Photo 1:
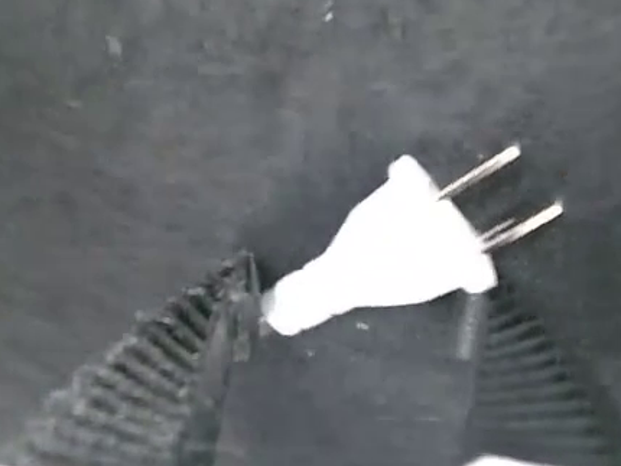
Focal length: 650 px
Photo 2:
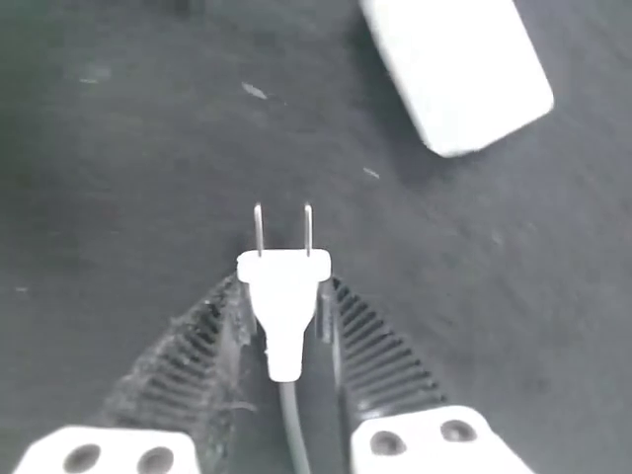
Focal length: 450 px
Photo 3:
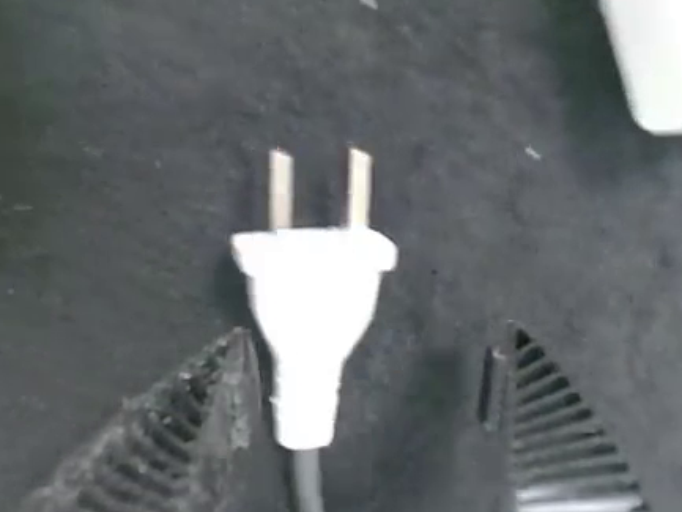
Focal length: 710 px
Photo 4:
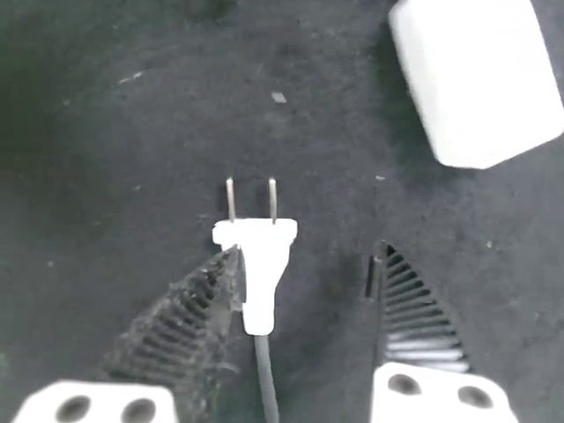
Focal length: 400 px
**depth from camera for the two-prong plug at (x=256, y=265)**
12.0 cm.

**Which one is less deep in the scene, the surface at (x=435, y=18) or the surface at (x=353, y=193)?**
The surface at (x=435, y=18).

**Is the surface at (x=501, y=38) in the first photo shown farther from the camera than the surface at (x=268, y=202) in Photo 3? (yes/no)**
No.

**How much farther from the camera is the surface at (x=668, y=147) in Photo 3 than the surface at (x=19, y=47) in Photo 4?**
2.8 cm.

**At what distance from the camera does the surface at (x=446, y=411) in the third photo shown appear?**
13.5 cm.

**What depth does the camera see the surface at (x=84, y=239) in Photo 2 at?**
12.5 cm.

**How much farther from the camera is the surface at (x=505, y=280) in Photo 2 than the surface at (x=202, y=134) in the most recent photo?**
3.1 cm.

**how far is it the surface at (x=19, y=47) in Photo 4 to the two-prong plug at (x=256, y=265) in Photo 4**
8.8 cm.

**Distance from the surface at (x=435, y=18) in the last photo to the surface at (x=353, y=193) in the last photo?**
5.2 cm.

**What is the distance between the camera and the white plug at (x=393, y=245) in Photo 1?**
11.1 cm.

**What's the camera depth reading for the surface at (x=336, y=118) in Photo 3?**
12.2 cm.

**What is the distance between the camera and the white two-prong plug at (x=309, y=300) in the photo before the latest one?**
11.6 cm.

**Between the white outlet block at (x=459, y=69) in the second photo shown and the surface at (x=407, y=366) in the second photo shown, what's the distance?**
7.5 cm.

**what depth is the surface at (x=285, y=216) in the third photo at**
12.2 cm.

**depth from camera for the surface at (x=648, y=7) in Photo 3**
11.3 cm.

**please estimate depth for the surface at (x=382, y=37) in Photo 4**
11.6 cm.

